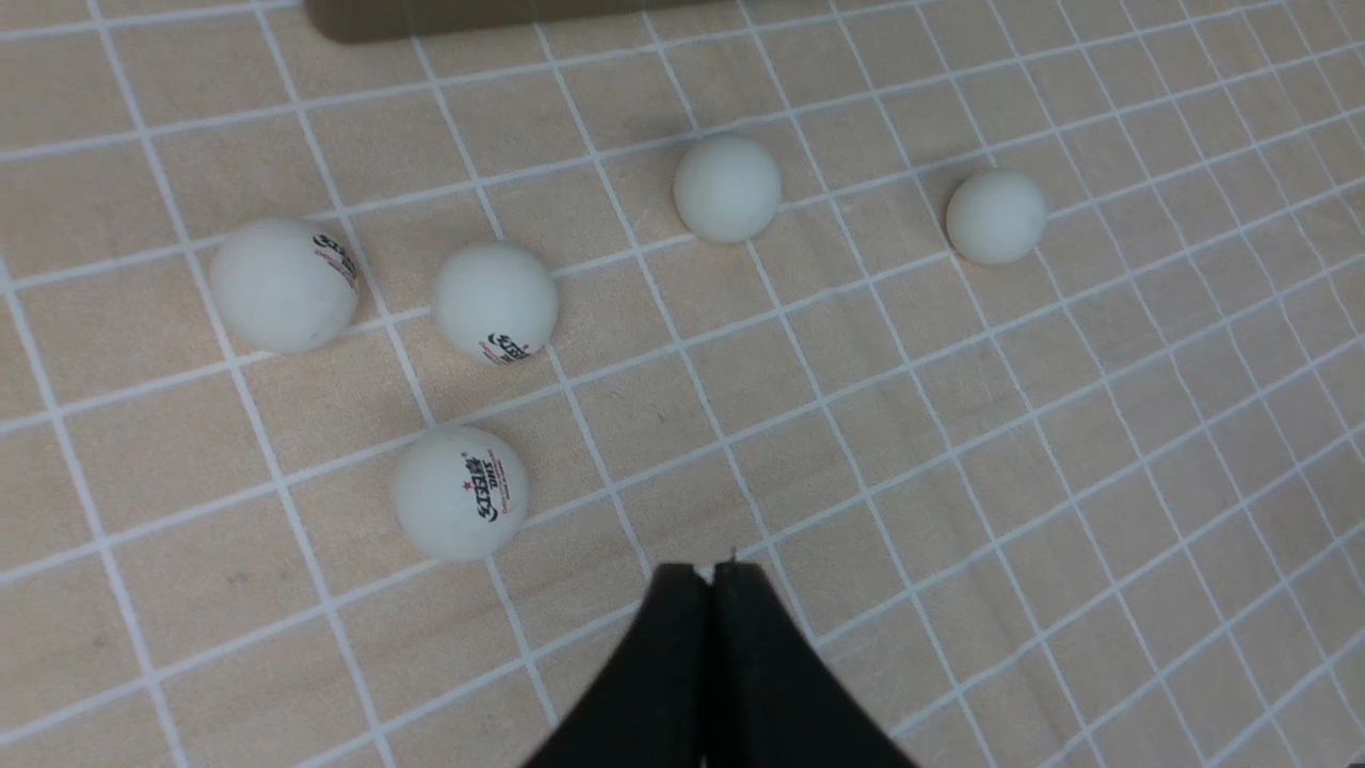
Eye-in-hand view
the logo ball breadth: 1.5 inches
